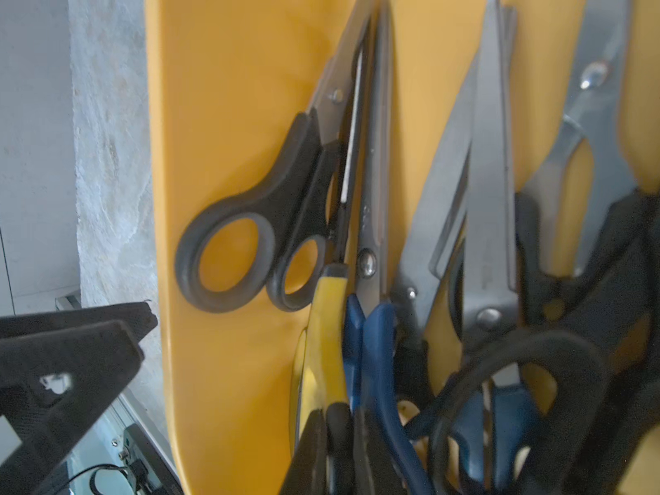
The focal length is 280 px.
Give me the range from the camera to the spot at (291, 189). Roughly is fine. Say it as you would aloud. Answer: ninety-nine millimetres
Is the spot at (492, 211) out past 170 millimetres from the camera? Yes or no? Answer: no
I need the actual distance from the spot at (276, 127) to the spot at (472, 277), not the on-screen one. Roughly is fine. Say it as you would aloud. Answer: seventy-seven millimetres
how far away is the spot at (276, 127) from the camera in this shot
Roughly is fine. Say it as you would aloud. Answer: ninety-four millimetres
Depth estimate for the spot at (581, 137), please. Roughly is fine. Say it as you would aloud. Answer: seventy-two millimetres
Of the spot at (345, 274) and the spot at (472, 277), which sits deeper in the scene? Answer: the spot at (345, 274)
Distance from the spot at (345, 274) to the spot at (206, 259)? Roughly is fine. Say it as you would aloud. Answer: forty-eight millimetres
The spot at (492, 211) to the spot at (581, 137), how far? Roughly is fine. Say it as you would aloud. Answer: twenty-eight millimetres
